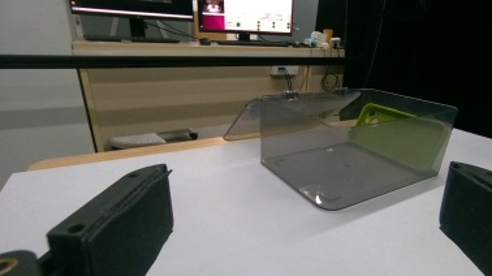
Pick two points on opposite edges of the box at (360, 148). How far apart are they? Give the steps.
True size ≈ 25.2 cm
Endpoints: (262, 155), (446, 142)
Size in the image = √((446 - 262)² + (155 - 142)²) = 184 px
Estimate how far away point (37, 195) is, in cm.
31.4
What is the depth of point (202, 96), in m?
1.467
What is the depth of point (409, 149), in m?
0.342
